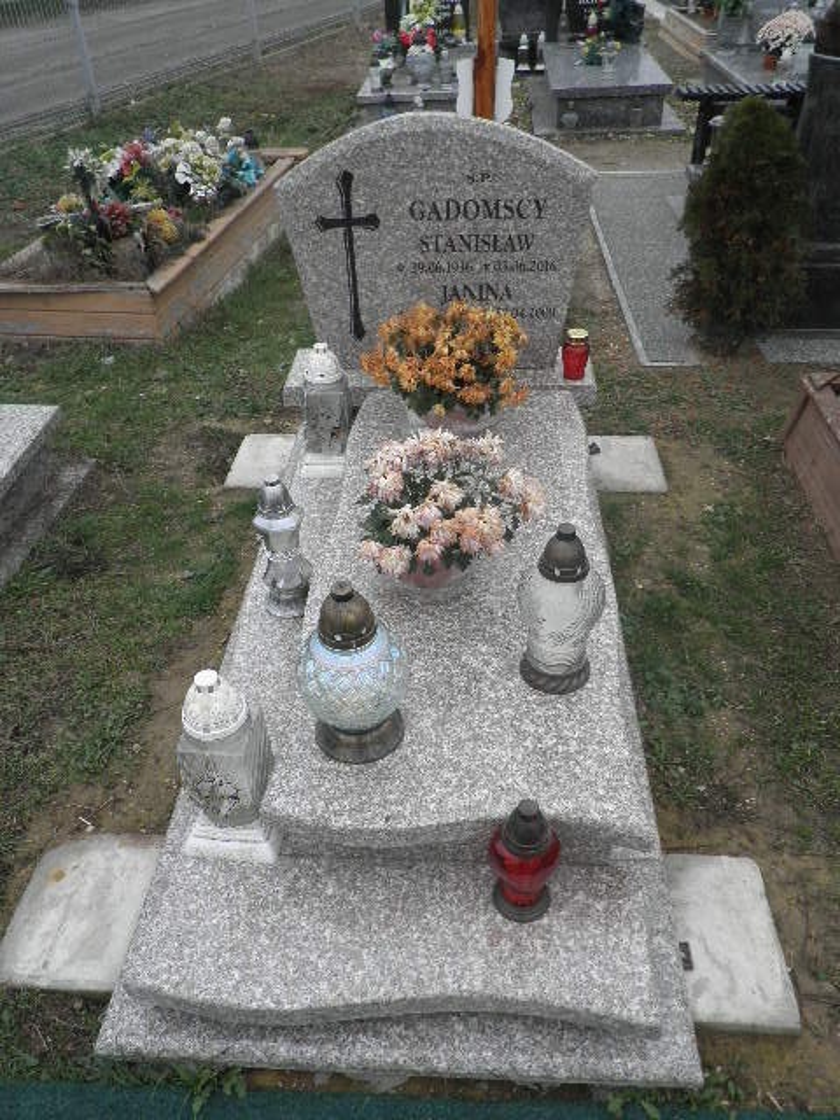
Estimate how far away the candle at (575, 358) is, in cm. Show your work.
Edge pixels: (575, 327), (575, 382)
Real span ≈ 15.9 cm
Span in pixels = 382 - 327 = 55 px
Focal length ≈ 870 px
Distance = focal length × real span / span in pixels = 870 × 15.9 / 55 = 251.5 cm
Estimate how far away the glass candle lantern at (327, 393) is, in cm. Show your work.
Edge pixels: (326, 343), (326, 458)
Real span ≈ 30.2 cm
Span in pixels = 458 - 343 = 115 px
Distance = focal length × real span / span in pixels = 870 × 30.2 / 115 = 228.5 cm
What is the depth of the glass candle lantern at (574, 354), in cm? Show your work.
Edge pixels: (575, 327), (575, 382)
Real span ≈ 15.8 cm
Span in pixels = 382 - 327 = 55 px
Distance = focal length × real span / span in pixels = 870 × 15.8 / 55 = 249.9 cm
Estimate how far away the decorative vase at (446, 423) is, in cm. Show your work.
Edge pixels: (406, 412), (496, 419)
Real span ≈ 24.1 cm
Span in pixels = √((496 - 406)² + (419 - 412)²) = 90 px
Distance = focal length × real span / span in pixels = 870 × 24.1 / 90 = 233.0 cm
